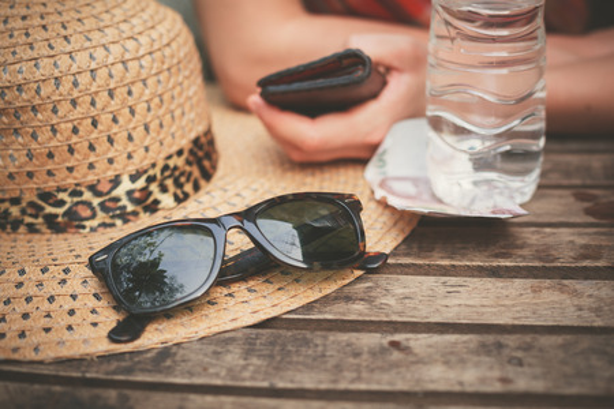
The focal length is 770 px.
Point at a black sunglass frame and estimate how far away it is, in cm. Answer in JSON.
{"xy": [220, 241], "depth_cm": 42.0}
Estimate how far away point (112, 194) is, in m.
0.469
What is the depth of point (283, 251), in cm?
41.8
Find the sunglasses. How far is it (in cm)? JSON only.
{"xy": [203, 241], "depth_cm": 42.2}
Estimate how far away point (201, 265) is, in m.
0.414
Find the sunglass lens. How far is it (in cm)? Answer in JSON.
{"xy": [163, 266], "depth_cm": 41.3}
